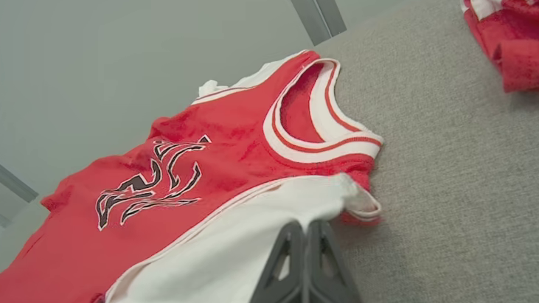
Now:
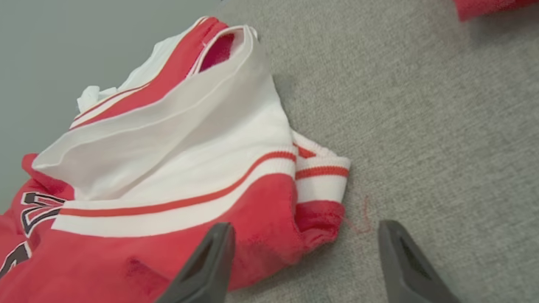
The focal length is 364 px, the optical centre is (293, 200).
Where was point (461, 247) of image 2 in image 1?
[478, 226]
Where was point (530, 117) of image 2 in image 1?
[537, 158]
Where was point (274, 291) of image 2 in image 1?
[346, 240]
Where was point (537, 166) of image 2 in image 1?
[535, 186]
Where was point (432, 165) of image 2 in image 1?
[469, 177]
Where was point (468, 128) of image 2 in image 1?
[497, 159]
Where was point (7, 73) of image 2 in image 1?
[119, 64]
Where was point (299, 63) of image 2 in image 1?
[385, 100]
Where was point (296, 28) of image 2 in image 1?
[386, 76]
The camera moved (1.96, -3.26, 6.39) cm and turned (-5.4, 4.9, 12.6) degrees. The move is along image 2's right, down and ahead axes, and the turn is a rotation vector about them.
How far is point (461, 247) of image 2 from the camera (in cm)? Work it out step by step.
Match in image 1: (478, 226)
Lens distortion: small
Corrected for the turn = (478, 226) rotated by (5.4, -4.9, -12.6) degrees = (438, 155)
Shift in y = 155 - 247 = -92 px
Pixels from centre = 155 - 200 = -45 px
Depth = (focal length * move down - pixels from centre * move ahead) / shift = (364 * (-3.26) - (-45) * 6.39) / (-92) = (-1186.64 - (-287.55)) / (-92) = -899.09 / (-92) = 9.8 cm
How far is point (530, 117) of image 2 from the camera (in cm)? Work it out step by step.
Match in image 1: (537, 158)
Lens distortion: small
Corrected for the turn = (537, 158) rotated by (5.4, -4.9, -12.6) degrees = (481, 78)
Shift in x = 481 - 530 = -49 px
Pixels from centre = 481 - 293 = 188 px
Depth = (focal length * move right - pixels from centre * move ahead) / shift = (364 * 1.96 - 188 * 6.39) / (-49) = (713.44 - 1201.32) / (-49) = -487.88 / (-49) = 10.0 cm
